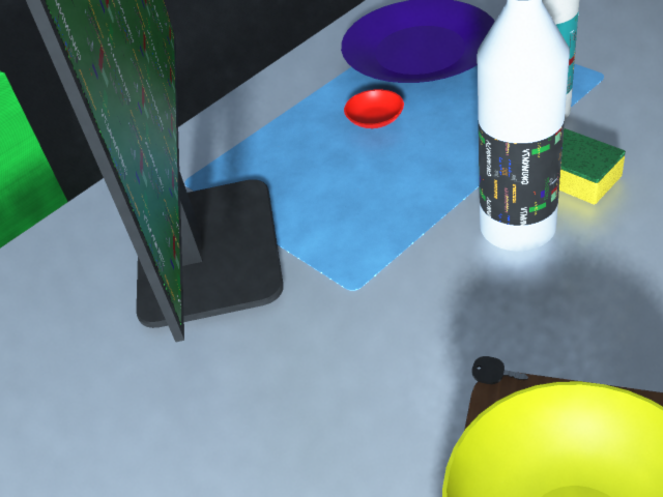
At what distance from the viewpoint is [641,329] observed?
2.706 feet

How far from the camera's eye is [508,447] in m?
0.632

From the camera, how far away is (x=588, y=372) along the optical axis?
0.798 meters

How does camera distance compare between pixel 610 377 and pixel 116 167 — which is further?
pixel 610 377

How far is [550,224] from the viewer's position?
91.3 centimetres

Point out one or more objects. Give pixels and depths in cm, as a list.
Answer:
- bowl (374, 109): 115.1 cm
- monitor (141, 165): 67.6 cm
- plate (416, 40): 126.3 cm
- key (492, 371): 71.0 cm

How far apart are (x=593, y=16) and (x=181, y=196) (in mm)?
728

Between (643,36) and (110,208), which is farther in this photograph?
(643,36)

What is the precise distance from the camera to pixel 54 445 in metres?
0.826

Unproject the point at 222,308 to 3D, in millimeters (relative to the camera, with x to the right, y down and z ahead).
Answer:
(-122, 67, 912)

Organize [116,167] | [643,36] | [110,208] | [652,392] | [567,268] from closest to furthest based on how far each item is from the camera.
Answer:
[116,167] → [652,392] → [567,268] → [110,208] → [643,36]

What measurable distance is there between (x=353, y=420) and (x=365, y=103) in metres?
0.520

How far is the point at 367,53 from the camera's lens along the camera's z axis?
125.0 cm

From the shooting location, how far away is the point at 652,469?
1.994 feet

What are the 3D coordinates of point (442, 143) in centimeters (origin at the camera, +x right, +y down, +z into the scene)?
(14.8, -14.0, 108.1)

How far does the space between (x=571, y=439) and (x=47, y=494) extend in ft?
1.617

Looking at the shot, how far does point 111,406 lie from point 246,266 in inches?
8.61

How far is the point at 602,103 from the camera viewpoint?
109.7cm
